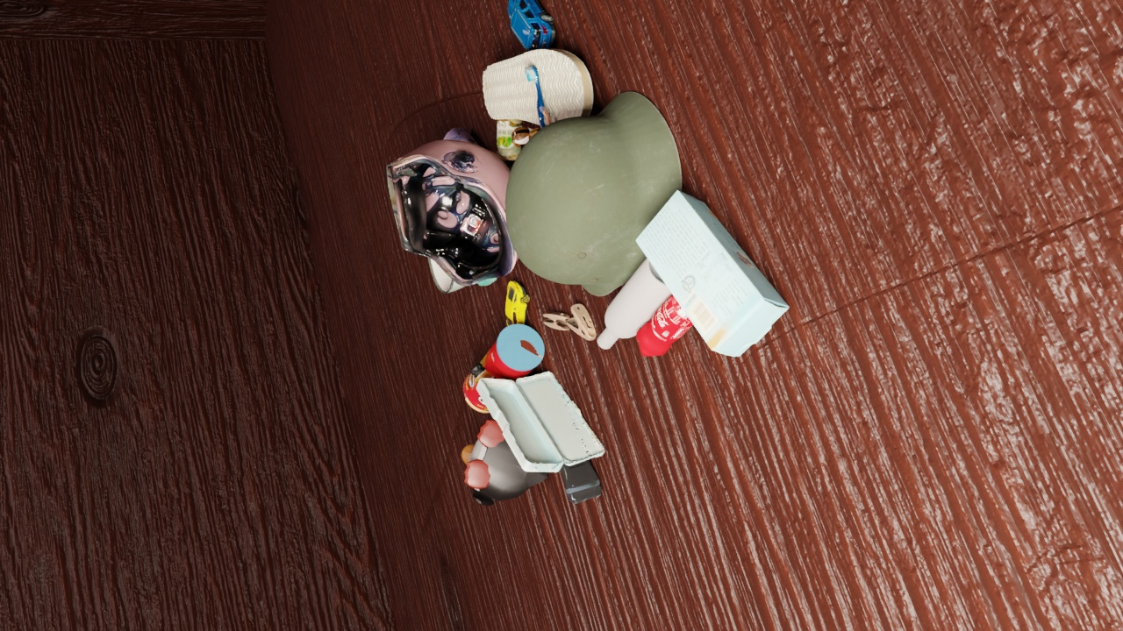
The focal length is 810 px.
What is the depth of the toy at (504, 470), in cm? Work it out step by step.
Opposite edges: (484, 423), (543, 481)
Actual size ≈ 14.9 cm
Size in pixels = √((543 − 484)² + (481 − 423)²) = 83 px
Distance from the camera = focal length × actual size / size in pixels = 810 × 14.9 / 83 = 145.4 cm
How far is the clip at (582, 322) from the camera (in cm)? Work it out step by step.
Opposite edges: (577, 303), (586, 340)
Actual size ≈ 5.5 cm
Size in pixels = √((586 − 577)² + (340 − 303)²) = 38 px
Distance from the camera = focal length × actual size / size in pixels = 810 × 5.5 / 38 = 117.2 cm
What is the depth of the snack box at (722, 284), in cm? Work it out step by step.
Opposite edges: (658, 212), (761, 339)
Actual size ≈ 16.9 cm
Size in pixels = √((761 − 658)² + (339 − 212)²) = 164 px
Distance from the camera = focal length × actual size / size in pixels = 810 × 16.9 / 164 = 83.5 cm
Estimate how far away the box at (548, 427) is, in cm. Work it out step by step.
Opposite edges: (499, 378), (557, 472)
Actual size ≈ 16.6 cm
Size in pixels = √((557 − 499)² + (472 − 378)²) = 110 px
Distance from the camera = focal length × actual size / size in pixels = 810 × 16.6 / 110 = 122.2 cm
